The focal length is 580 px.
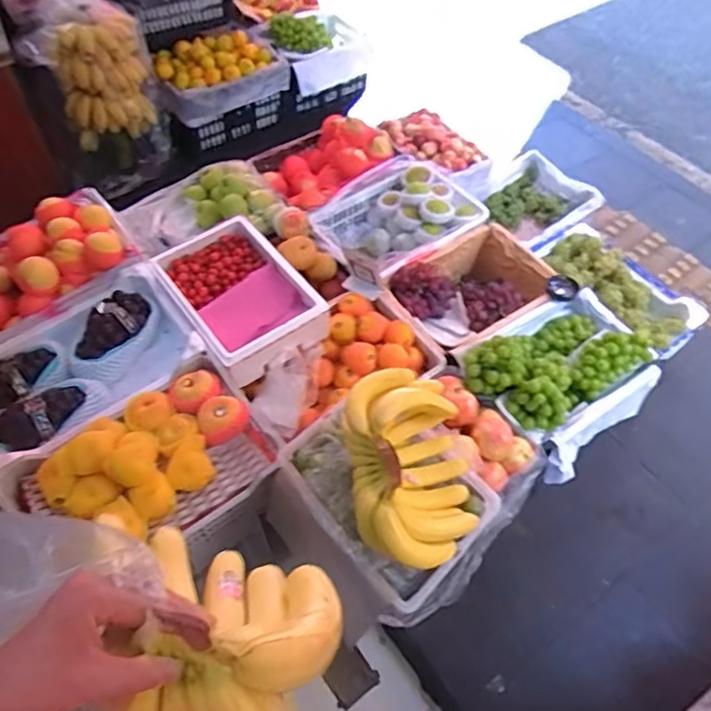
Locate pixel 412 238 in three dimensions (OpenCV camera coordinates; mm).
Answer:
(193, -400, 1967)

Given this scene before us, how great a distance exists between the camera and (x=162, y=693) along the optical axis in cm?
39.0

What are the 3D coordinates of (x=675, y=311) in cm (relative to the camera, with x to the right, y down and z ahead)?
(106.9, -14.8, 192.4)

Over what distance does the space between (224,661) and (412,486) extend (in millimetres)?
759

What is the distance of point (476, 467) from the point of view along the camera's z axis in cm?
114.0

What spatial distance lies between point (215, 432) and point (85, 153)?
6.050ft

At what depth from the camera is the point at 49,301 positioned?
154.4 centimetres

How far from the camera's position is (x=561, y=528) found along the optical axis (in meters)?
1.60

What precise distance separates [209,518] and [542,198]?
187.2 cm

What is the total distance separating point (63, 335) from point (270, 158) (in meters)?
1.09

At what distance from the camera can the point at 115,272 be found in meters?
1.53

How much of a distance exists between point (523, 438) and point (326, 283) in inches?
29.61

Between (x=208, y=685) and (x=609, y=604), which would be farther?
(x=609, y=604)

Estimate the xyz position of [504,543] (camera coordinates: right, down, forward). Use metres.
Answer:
(0.405, 0.512, 1.568)

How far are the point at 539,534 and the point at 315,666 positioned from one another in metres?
1.35

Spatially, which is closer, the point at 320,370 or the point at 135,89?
the point at 320,370

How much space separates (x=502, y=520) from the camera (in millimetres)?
1415

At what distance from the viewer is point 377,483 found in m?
1.02

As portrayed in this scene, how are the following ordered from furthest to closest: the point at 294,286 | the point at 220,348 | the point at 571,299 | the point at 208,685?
the point at 571,299 → the point at 294,286 → the point at 220,348 → the point at 208,685

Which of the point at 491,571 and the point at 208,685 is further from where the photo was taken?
the point at 491,571

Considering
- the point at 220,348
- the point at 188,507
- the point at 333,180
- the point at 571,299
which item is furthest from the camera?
the point at 333,180

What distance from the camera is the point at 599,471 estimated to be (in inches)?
67.06

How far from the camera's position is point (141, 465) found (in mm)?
1177
